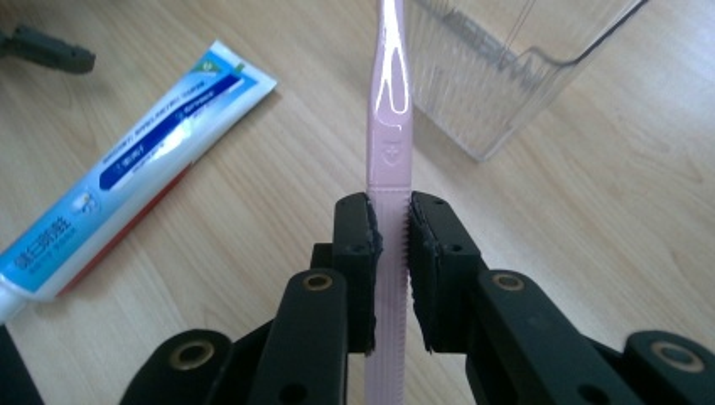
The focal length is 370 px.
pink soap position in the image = Not visible
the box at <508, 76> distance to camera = 15.6 cm
